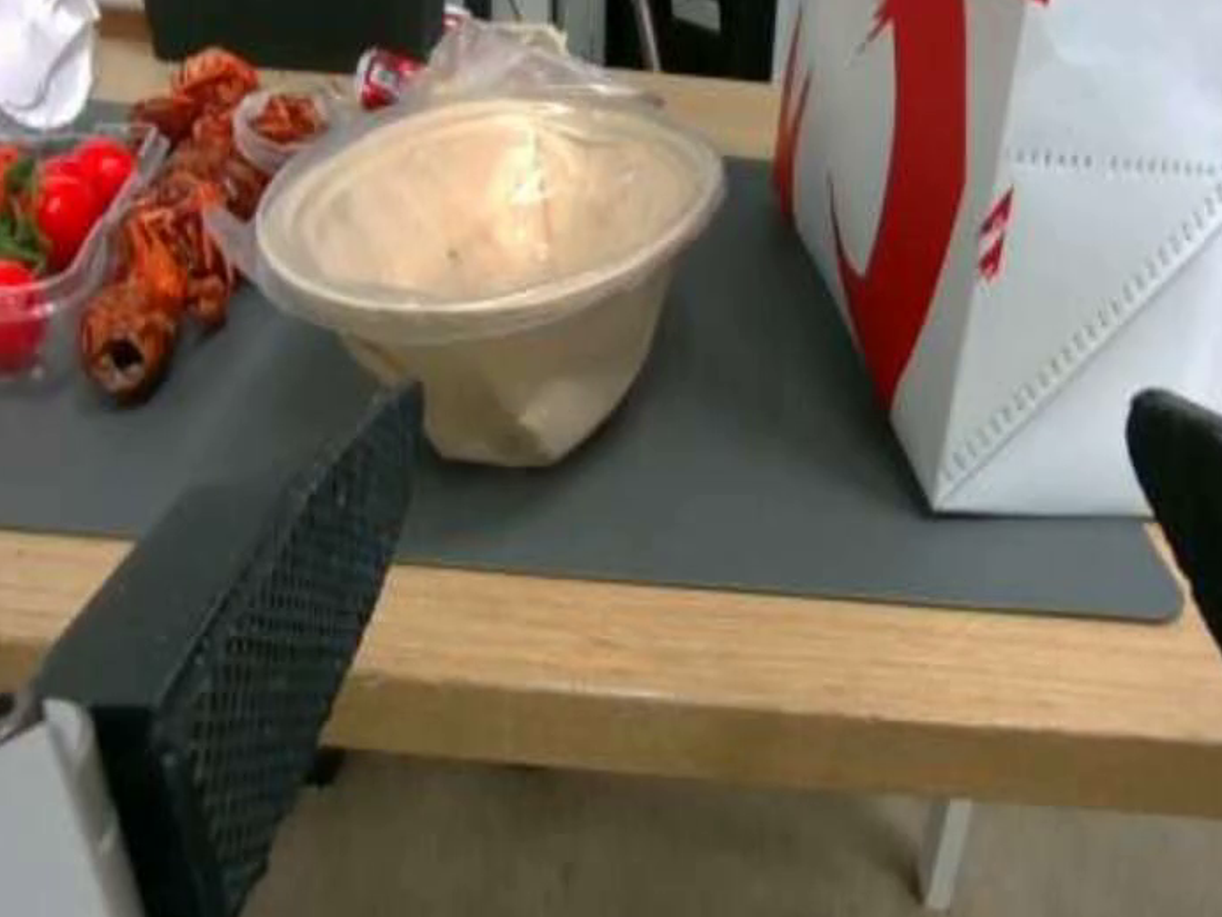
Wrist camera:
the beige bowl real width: 139 millimeters
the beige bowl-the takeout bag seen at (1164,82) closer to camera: The takeout bag
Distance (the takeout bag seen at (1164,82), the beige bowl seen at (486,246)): 254 millimeters
